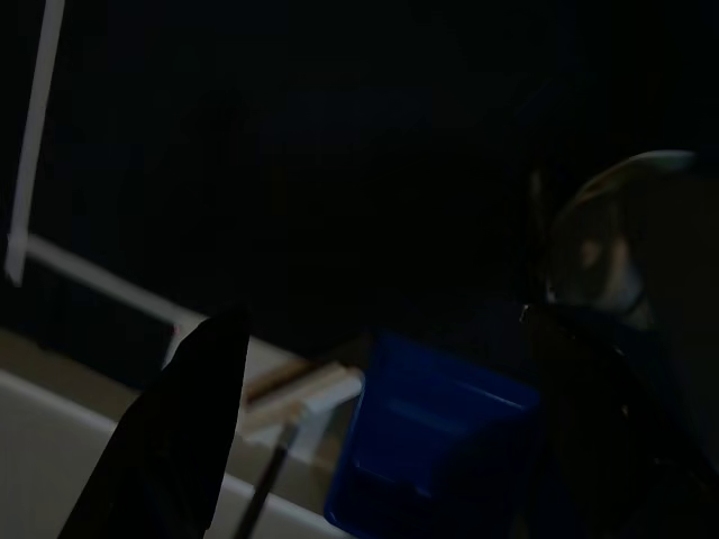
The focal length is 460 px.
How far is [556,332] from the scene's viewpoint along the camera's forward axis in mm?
92

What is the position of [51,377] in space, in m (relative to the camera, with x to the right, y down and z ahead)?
(-0.617, 0.218, 0.893)

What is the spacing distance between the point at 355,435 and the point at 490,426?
0.244m

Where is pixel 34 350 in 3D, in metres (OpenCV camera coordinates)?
(-0.649, 0.164, 0.891)

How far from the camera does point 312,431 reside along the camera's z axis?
33.67 inches

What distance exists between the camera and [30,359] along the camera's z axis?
895 mm

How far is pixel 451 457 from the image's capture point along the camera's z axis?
84.5cm

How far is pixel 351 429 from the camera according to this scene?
82.1cm

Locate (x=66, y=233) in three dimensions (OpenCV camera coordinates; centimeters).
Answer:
(-55.7, -6.4, 85.0)

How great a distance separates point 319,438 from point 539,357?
2.715ft

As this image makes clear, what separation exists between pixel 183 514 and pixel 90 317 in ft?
3.057

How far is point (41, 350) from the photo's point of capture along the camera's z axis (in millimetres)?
889

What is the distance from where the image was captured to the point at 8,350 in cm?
90.0

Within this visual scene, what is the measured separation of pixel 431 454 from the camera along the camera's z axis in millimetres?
850

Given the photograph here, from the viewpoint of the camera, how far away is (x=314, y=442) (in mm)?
860
